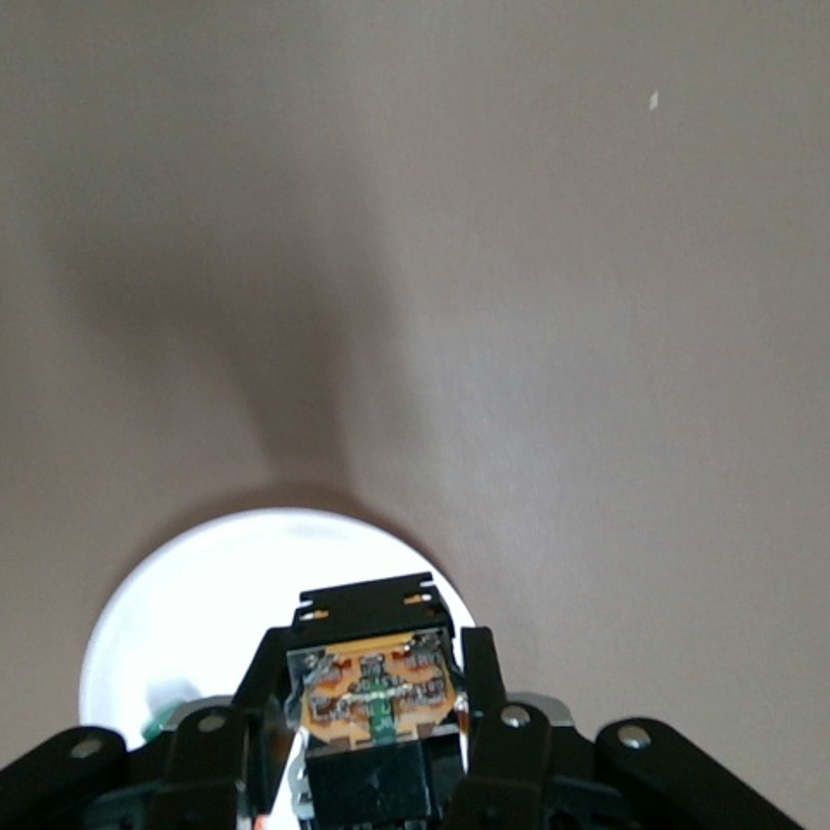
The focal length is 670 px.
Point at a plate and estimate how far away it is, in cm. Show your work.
Position in the image: (196, 606)
Endpoints: (82, 665), (414, 549)
Apparent size = √((414 − 82)² + (665 − 549)²) = 352 px
True size ≈ 15.7 cm
Distance = focal length × true size ÷ apparent size = 670 × 15.7 ÷ 352 = 29.9 cm
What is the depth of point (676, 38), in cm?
29.9
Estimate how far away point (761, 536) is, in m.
0.329
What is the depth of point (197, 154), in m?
0.291
